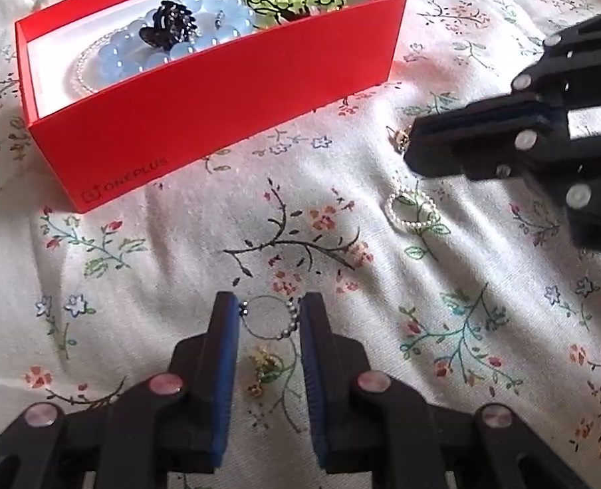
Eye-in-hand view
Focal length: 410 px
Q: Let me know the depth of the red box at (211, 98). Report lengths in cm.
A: 15 cm
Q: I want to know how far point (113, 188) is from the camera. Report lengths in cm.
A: 16 cm
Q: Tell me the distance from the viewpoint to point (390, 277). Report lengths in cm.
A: 16 cm
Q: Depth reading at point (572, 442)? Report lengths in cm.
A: 12 cm
